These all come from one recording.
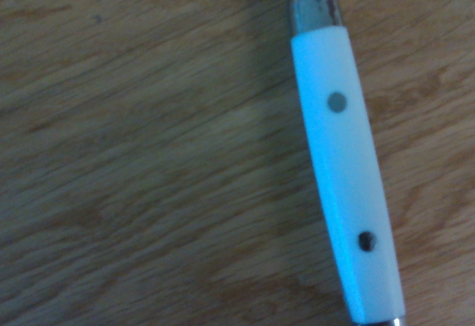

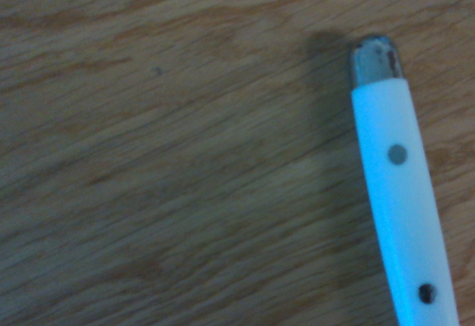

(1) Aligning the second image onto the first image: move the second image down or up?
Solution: Up
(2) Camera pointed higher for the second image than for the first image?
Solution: Yes
